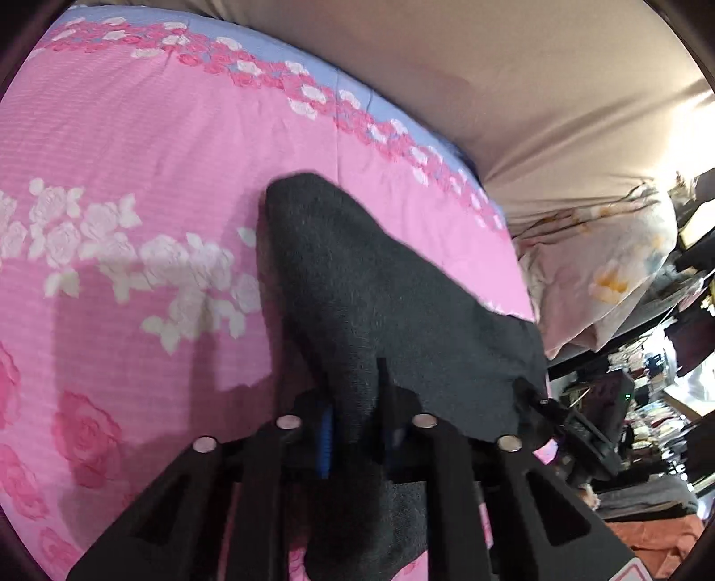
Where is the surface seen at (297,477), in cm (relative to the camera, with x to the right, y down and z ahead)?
(-1.7, 4.9, 6.4)

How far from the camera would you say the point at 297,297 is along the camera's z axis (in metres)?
0.133

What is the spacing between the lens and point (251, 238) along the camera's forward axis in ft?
0.496

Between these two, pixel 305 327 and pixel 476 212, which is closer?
pixel 305 327

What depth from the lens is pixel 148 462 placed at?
2.93 inches

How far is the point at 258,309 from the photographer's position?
139mm

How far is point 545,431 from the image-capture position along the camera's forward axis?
24.3 cm

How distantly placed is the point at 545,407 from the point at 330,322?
9.05 inches

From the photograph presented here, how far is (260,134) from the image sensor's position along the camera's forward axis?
188mm

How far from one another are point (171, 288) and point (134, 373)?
1.74 inches

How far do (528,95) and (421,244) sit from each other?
15.06 inches

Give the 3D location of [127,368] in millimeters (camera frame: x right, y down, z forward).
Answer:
(-97, 29, 84)

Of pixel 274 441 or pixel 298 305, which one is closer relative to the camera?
pixel 274 441

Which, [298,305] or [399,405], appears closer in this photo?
[399,405]

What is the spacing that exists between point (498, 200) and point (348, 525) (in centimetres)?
73.1

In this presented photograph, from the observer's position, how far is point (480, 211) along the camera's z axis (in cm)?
52.9

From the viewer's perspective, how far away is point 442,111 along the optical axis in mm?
416
